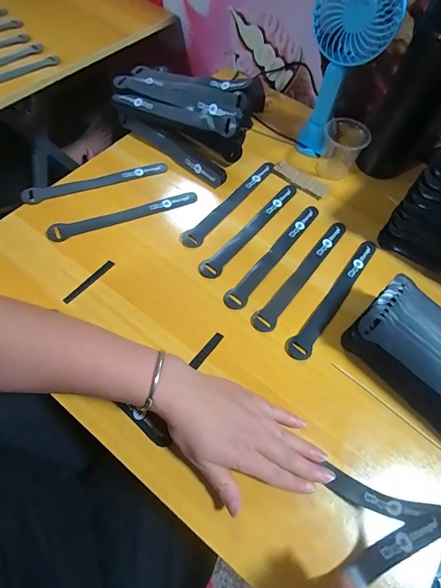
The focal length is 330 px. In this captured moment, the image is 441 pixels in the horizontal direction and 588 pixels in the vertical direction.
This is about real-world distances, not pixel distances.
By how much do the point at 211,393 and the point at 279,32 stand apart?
674 mm

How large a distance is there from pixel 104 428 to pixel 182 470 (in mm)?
85

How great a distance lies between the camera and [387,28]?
430mm

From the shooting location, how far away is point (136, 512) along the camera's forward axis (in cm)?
34.6

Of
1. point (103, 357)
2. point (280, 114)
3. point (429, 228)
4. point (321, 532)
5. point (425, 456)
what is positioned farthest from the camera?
point (280, 114)

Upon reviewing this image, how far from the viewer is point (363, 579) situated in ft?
0.895

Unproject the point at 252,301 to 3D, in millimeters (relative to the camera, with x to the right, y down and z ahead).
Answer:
(39, 8, 398)

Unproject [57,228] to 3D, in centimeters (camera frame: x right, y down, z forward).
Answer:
(-21.2, -8.6, 43.1)

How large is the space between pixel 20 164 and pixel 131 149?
0.448m

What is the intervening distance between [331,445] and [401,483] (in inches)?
2.80

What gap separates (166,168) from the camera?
0.501m

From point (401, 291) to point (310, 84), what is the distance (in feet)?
1.540

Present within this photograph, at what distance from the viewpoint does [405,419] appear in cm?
35.3

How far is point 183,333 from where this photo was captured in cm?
37.5

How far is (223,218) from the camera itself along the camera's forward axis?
18.22 inches

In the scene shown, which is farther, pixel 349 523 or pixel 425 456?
pixel 425 456

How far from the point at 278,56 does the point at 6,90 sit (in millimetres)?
486

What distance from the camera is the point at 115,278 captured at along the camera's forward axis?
1.329 ft

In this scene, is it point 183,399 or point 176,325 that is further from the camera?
point 176,325

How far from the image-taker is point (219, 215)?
18.26 inches

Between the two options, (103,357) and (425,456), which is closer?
(103,357)

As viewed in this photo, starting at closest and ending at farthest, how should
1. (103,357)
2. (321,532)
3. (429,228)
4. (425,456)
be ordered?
(103,357) < (321,532) < (425,456) < (429,228)

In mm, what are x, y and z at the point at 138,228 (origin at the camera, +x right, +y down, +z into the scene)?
(-110, -88, 445)
